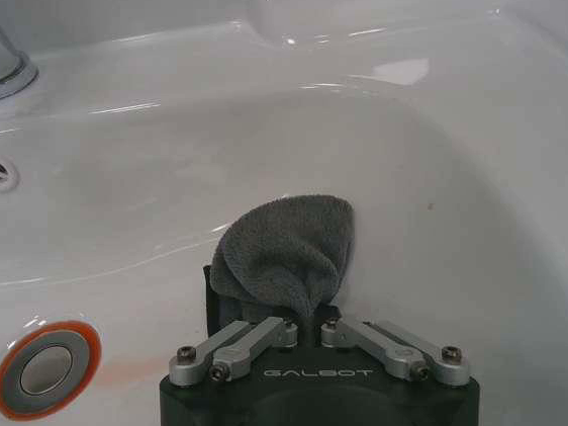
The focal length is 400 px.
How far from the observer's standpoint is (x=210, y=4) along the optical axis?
0.961ft

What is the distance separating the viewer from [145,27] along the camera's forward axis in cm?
29.6

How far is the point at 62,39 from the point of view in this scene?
0.953 feet

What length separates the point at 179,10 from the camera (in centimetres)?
29.3

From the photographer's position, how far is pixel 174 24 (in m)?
0.298

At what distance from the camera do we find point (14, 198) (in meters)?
0.259

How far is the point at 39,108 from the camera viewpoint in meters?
0.250

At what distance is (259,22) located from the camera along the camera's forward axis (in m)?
0.292

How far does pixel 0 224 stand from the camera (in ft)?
0.867
